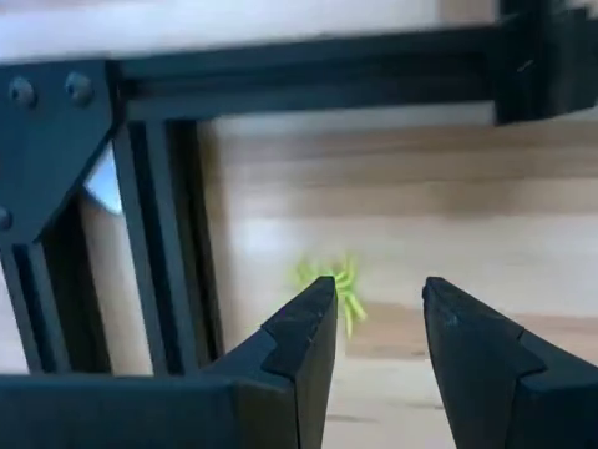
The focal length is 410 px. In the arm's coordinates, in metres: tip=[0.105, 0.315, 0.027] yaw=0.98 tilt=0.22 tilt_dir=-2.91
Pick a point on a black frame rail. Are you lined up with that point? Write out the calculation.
Black frame rail: at (39, 112)
Where the gripper would land: (393, 261)
Offset right in the picture ≈ -0.109 m
Offset up in the picture ≈ 0.051 m
Picture right, in the arm's axes = (cos(yaw), sin(yaw)) = (cos(0.98), sin(0.98)) = (0.557, 0.830)
Picture up, in the arm's axes = (-sin(yaw), cos(yaw)) = (-0.830, 0.557)
Move = offset right · picture right + offset up · picture up = -0.109 · (0.557, 0.830) + 0.051 · (-0.830, 0.557) = (-0.103, -0.062) m
Goal = tip + move = (0.105, 0.315) + (-0.103, -0.062) = (0.002, 0.253) m
Length of the move = √((-0.103)² + (-0.062)²) = 0.120 m
Lined up (within 0.02 m)? 0.120 ≥ 0.02, so no
